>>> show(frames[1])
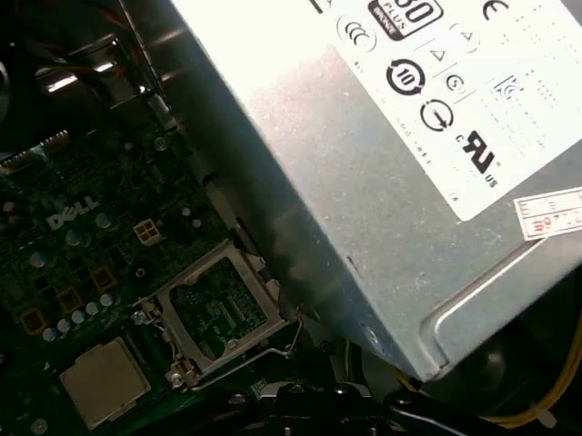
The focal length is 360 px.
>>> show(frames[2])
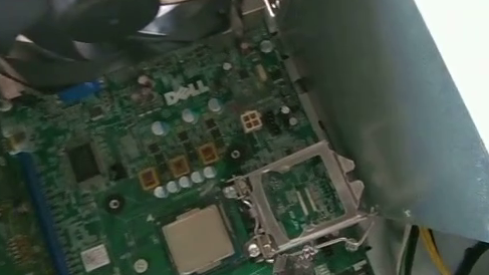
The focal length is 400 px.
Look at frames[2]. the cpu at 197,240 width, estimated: 3 cm
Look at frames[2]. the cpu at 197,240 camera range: 22 cm
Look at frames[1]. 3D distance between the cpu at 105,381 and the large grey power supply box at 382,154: 17 cm
